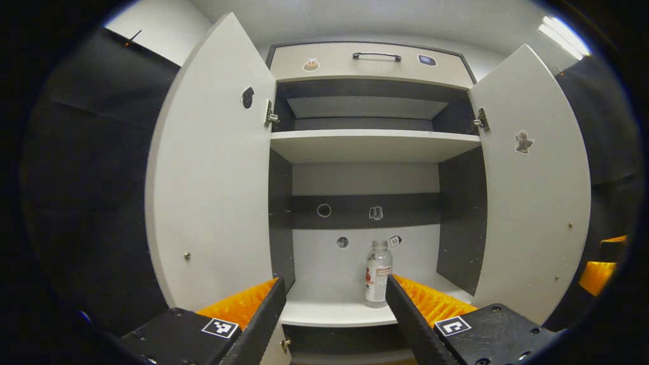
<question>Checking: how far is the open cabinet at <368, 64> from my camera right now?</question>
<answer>It's about 36.7 centimetres away.</answer>
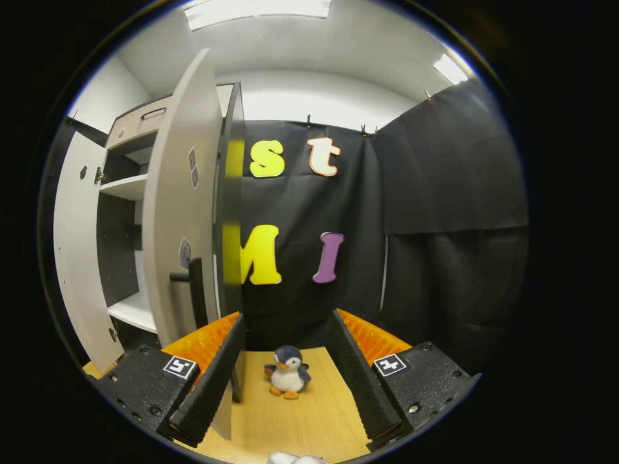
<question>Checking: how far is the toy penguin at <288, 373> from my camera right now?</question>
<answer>It's about 41.4 centimetres away.</answer>
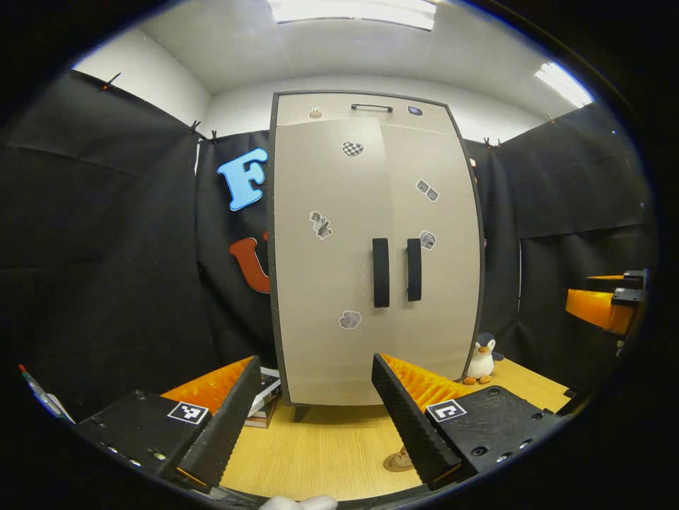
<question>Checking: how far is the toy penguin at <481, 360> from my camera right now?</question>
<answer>It's about 61.8 centimetres away.</answer>
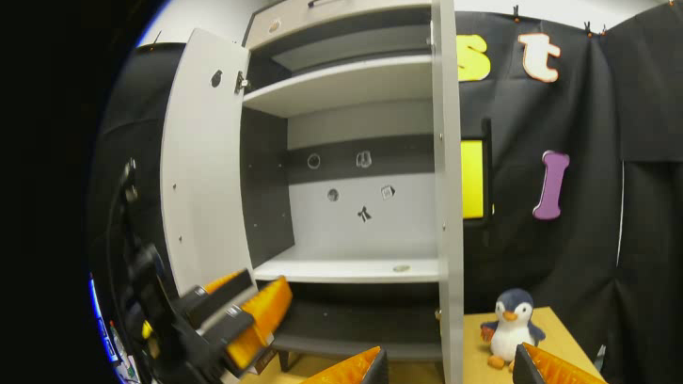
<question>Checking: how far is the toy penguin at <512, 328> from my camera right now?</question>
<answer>It's about 46.4 centimetres away.</answer>
